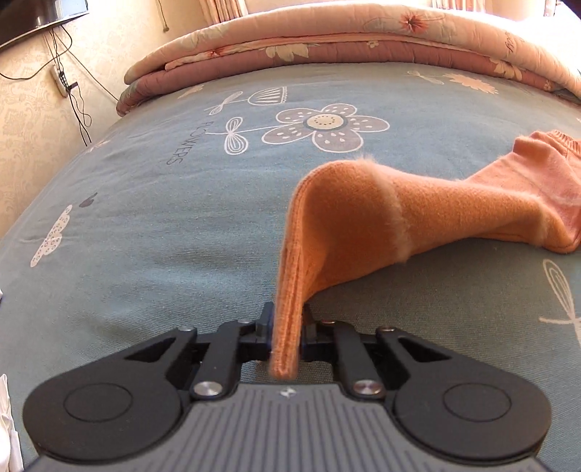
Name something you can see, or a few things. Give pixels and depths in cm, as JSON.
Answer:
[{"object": "folded pink floral quilt", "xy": [326, 39], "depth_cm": 62.5}]

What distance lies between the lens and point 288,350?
9.4 centimetres

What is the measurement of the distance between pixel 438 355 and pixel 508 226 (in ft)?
0.52

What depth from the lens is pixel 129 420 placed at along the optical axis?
0.141 feet

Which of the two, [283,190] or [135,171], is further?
[135,171]

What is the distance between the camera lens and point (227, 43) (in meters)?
0.68

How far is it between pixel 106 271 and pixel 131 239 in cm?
4.5

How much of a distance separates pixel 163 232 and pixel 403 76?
23.73 inches

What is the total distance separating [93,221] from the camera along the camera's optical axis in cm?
30.9

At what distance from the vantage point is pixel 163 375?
6.2 centimetres

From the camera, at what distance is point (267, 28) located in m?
0.63

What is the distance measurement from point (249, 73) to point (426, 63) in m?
0.54

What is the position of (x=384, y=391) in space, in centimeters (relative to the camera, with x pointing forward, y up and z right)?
(5.9, -3.8, 2.5)

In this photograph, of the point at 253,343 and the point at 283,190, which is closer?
the point at 253,343

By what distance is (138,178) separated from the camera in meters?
0.35

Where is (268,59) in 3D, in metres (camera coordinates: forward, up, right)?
(0.685, 0.567, -0.059)

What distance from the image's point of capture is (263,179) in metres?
0.28
